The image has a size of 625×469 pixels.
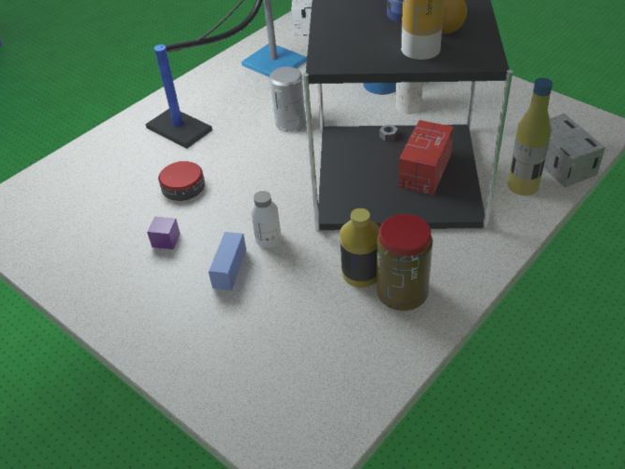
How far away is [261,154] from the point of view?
1.465 meters

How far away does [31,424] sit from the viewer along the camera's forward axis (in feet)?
5.886

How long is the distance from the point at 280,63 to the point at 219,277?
0.672 meters

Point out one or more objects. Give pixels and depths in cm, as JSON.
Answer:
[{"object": "can", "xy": [287, 99], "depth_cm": 144.6}, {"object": "bottle", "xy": [531, 142], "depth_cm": 124.5}, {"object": "jar", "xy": [404, 261], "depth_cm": 107.0}]

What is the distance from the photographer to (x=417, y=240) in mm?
1069

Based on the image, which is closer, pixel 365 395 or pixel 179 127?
pixel 365 395

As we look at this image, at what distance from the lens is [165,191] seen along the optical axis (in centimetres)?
136.9

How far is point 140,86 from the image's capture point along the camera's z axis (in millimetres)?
2814

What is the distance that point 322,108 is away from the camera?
145.5cm

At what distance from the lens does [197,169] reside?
138.7cm

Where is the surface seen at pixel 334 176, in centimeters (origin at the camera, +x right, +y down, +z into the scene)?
(4.2, -11.2, 137.9)

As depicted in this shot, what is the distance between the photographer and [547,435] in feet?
5.496

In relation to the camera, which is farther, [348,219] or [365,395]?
[348,219]

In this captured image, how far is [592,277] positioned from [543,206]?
805mm

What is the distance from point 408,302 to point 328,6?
20.31 inches

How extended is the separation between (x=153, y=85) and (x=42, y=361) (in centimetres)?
127.7

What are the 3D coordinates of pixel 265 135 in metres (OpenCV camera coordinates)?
(-0.098, -0.207, 1.508)

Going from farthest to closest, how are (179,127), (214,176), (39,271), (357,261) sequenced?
(179,127)
(214,176)
(39,271)
(357,261)
